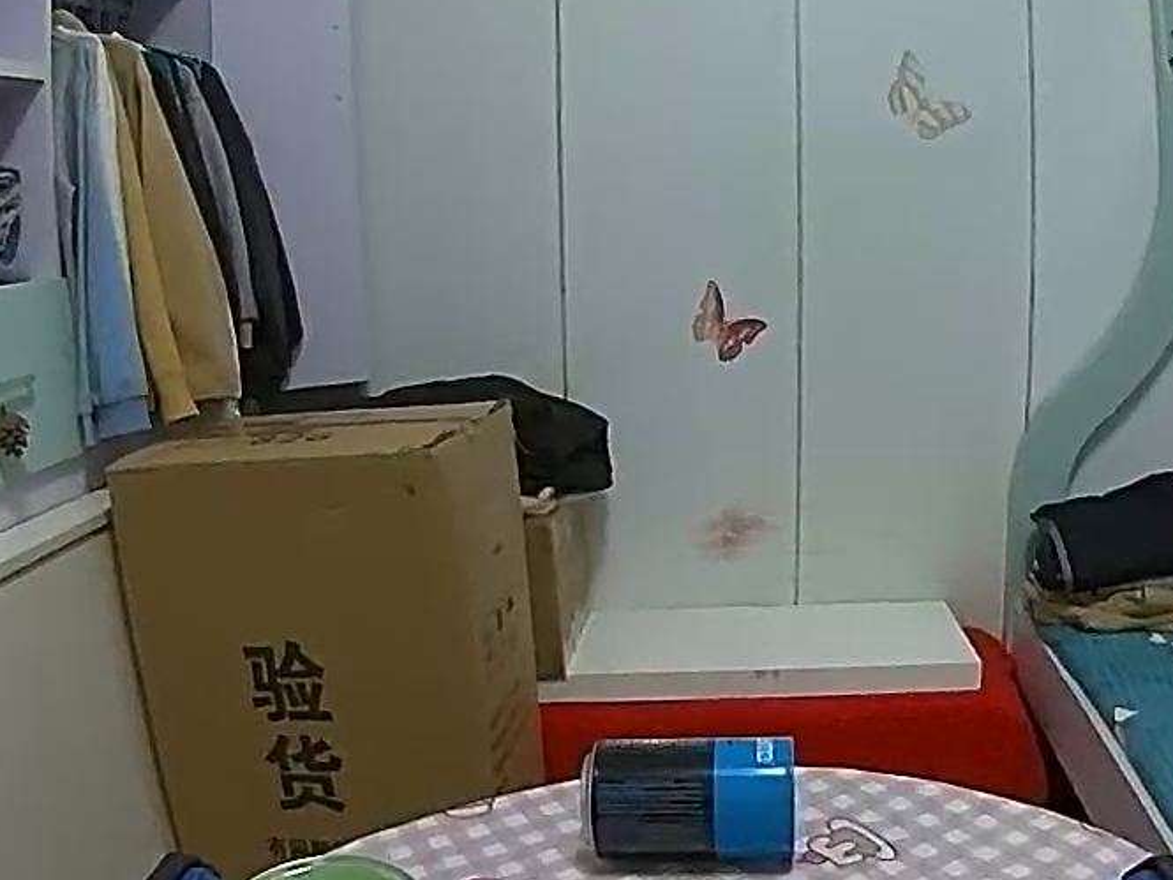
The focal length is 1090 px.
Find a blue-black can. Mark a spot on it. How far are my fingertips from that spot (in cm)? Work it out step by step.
Where the fingertips would meet: pixel (669, 862), depth: about 12.9 cm
Blue-black can: pixel (658, 796), depth: about 56.1 cm
Forward = object depth - fingertip depth = 56.1 - 12.9 = 43.2 cm
Right of the fingertips: about -0.2 cm
Down from the fingertips: about 8.6 cm
Distance = sqrt(forward^2 + right^2 + down^2) = sqrt(43.2^2 + (-0.2)^2 + 8.6^2) = 44.0 cm
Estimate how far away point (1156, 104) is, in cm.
163.3
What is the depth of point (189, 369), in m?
1.37
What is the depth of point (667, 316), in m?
1.80
